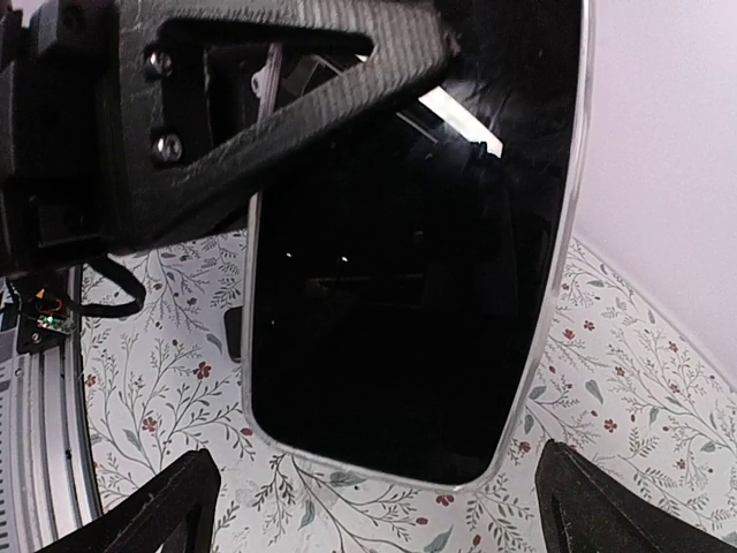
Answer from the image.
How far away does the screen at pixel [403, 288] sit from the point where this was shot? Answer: That's 3.6 in.
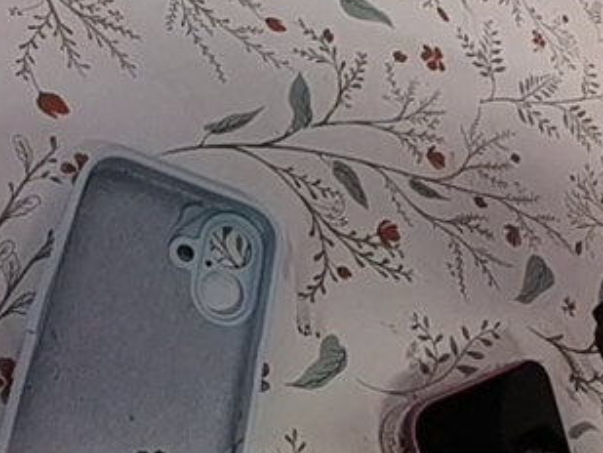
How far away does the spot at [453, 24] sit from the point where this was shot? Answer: That's 13.8 in.
